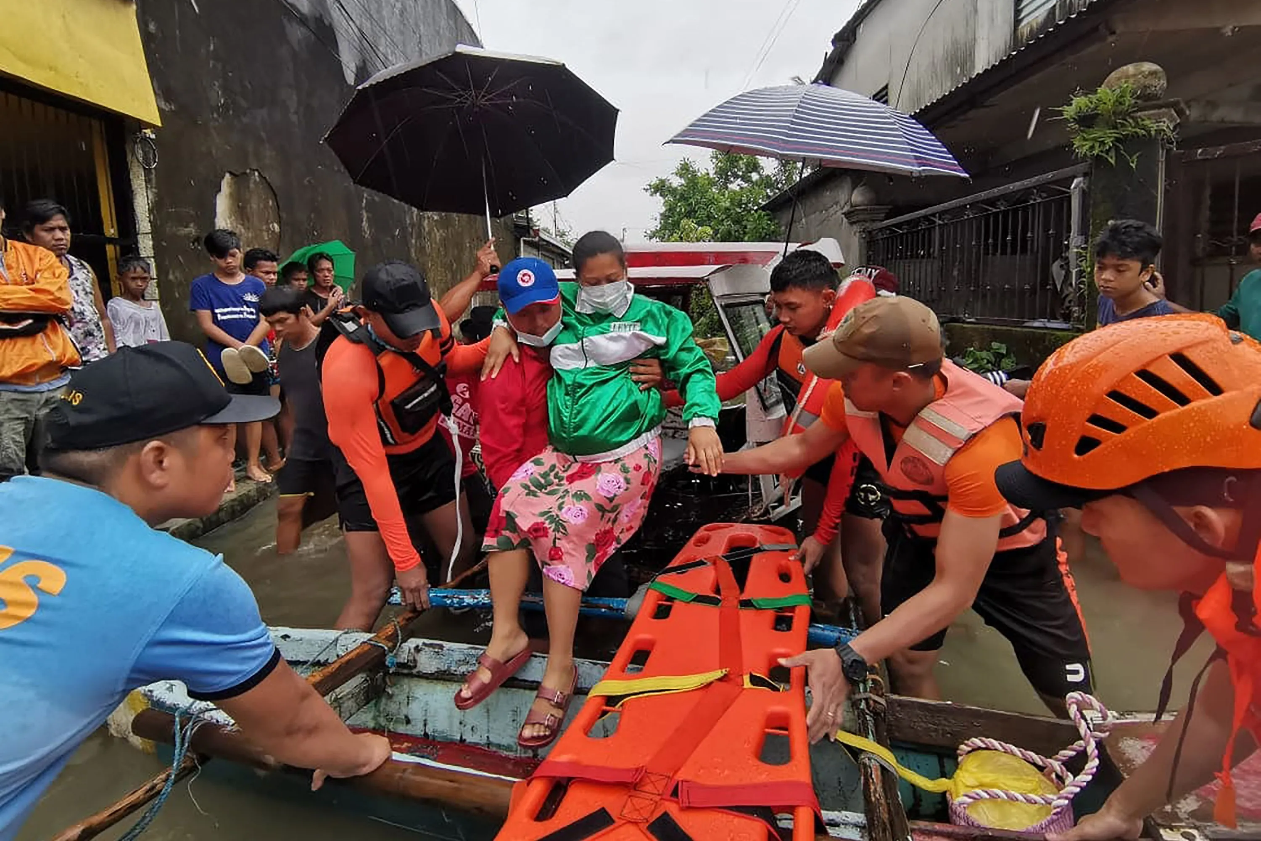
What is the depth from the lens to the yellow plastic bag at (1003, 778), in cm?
196.3
